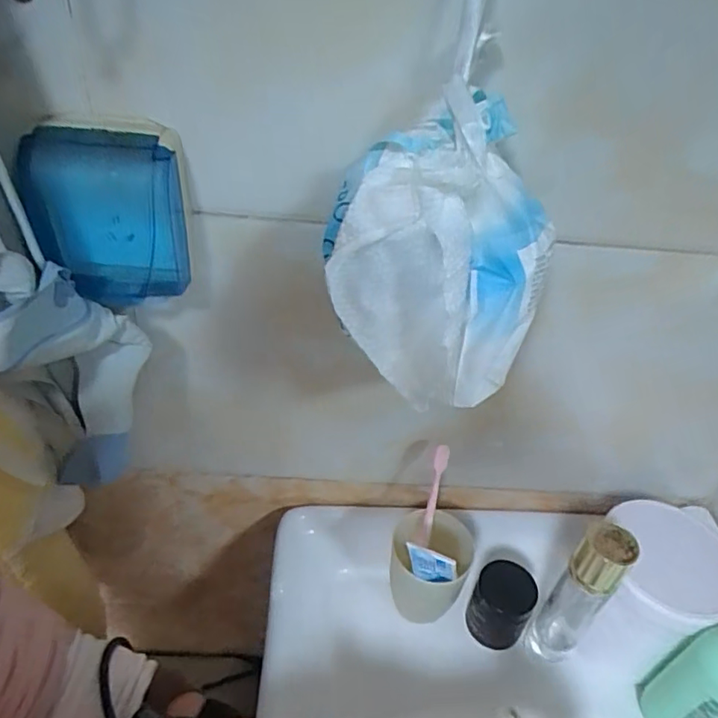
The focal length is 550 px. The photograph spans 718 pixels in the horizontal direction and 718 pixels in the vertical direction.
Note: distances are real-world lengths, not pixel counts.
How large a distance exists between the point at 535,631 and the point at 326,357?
0.35 m

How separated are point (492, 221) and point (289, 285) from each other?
0.689 feet

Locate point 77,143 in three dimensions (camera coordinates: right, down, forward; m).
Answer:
(-0.173, -0.133, 0.340)

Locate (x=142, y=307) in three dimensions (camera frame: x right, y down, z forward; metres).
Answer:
(-0.180, -0.042, 0.458)

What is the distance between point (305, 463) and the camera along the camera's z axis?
591mm

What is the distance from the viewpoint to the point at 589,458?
1.885 ft

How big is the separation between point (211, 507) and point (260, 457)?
10.0cm

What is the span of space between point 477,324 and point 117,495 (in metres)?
0.48

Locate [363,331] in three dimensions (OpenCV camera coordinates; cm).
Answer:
(0.2, -1.6, 30.7)

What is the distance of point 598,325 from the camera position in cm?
46.7

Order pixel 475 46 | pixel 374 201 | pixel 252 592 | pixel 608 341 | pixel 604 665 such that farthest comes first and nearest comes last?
pixel 252 592 > pixel 604 665 > pixel 608 341 > pixel 475 46 > pixel 374 201

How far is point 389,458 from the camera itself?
58.6 centimetres

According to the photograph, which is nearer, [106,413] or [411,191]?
[411,191]

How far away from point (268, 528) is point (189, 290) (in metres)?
0.35

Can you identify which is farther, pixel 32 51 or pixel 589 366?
pixel 589 366

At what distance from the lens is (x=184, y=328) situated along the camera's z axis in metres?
0.47

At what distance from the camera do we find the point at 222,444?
1.886 ft

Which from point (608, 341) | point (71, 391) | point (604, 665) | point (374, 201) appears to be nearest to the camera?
point (374, 201)

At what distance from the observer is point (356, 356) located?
19.20 inches

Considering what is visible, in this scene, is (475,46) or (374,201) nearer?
(374,201)

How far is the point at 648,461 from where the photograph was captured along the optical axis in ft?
1.87

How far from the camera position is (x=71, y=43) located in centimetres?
33.0

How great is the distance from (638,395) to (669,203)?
182mm
